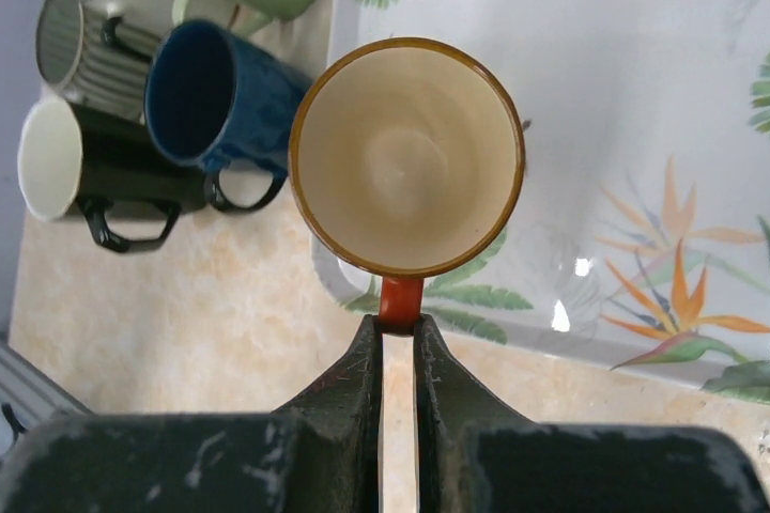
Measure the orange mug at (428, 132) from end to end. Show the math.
Physical size: about 6.4 cm
Edge pixels: (328, 246), (485, 68)
Apparent size = sqrt((485 - 328)^2 + (246 - 68)^2) = 237 px
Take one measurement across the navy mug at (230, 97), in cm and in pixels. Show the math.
Physical size: about 8.4 cm
Edge pixels: (194, 166), (257, 47)
Apparent size = sqrt((257 - 194)^2 + (166 - 47)^2) = 135 px
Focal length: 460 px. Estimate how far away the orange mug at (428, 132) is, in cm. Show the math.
Depth = focal length * physical size / apparent size = 460 * 6.4 / 237 = 12.4 cm
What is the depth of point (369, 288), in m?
0.316
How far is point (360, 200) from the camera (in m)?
0.133
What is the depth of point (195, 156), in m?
0.299
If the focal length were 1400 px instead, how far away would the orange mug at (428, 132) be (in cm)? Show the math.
Depth = focal length * physical size / apparent size = 1400 * 6.4 / 237 = 37.8 cm
